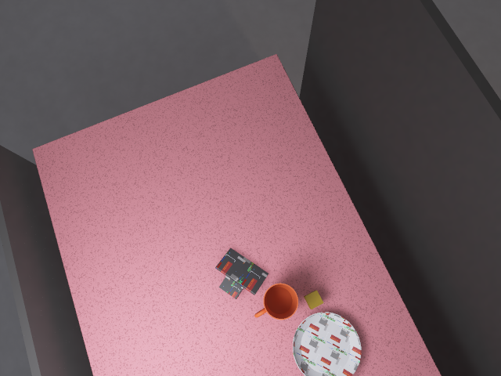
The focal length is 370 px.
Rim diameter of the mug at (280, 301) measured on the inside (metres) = 0.082
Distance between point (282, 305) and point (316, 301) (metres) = 0.095
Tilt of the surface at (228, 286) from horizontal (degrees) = 0
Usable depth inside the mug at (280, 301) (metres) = 0.100
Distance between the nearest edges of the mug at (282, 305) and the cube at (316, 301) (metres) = 0.027
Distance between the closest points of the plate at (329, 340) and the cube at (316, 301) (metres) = 0.014
